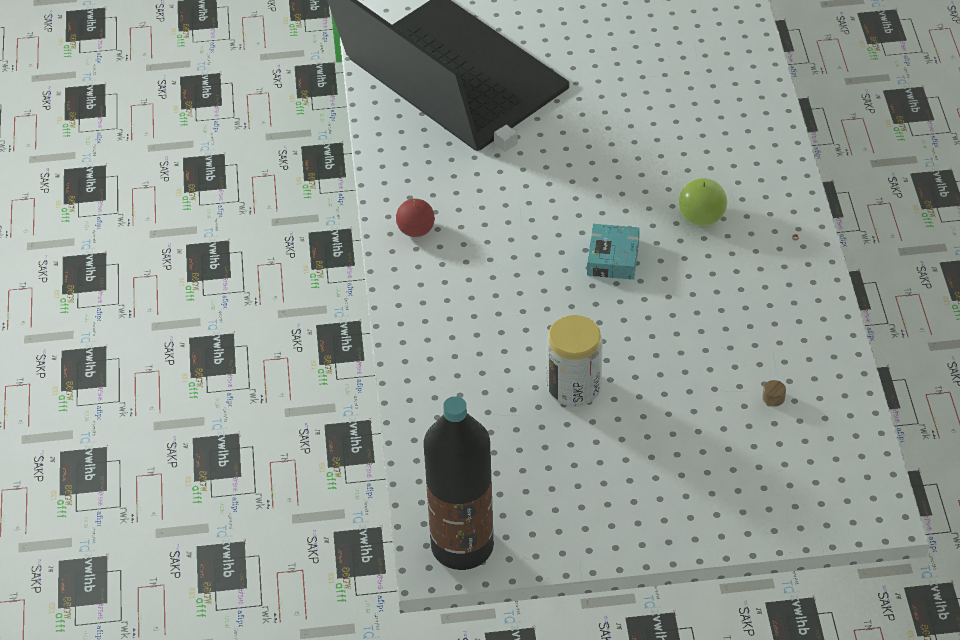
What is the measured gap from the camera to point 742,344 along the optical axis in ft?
10.97

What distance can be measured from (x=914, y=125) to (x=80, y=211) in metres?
1.74

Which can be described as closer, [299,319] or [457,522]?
[457,522]

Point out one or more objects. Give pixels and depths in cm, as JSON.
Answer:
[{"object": "box", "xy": [613, 251], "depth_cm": 343.1}, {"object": "bottle", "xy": [459, 488], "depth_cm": 295.0}]

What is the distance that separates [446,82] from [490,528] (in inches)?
31.10

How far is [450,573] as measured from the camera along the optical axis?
3.09 meters

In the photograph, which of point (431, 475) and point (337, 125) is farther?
point (337, 125)

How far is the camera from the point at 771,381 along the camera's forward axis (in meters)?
3.27

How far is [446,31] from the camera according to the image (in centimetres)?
379.1

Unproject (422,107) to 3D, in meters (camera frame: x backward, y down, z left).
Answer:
(-3.663, -0.347, 0.094)

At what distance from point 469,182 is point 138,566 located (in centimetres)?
98.5

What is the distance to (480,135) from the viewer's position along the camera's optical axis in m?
3.63

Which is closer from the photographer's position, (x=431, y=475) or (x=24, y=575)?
(x=431, y=475)

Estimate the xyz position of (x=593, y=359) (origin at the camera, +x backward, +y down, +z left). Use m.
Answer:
(-3.202, 0.056, -0.162)

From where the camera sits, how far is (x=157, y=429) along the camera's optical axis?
4204mm

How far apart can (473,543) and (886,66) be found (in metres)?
2.13

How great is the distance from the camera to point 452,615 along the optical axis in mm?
3920

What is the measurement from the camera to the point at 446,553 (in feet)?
10.08
